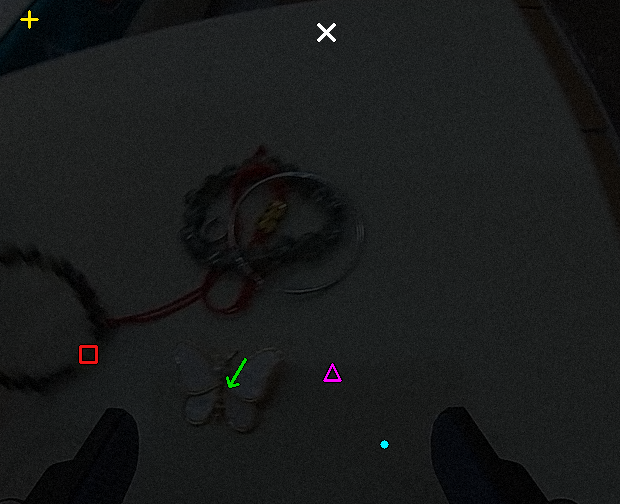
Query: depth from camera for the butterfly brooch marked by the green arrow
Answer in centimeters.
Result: 15.7 centimetres.
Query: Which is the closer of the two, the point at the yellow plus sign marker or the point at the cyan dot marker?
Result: The point at the cyan dot marker.
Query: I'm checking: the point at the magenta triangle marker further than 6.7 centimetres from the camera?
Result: Yes.
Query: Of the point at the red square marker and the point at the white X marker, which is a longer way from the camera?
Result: The point at the white X marker.
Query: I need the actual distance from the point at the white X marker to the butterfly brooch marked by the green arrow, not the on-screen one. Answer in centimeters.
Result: 20.8 centimetres.
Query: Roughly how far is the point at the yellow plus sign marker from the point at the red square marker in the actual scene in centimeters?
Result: 45.3 centimetres.
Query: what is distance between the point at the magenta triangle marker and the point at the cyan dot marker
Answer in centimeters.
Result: 3.0 centimetres.
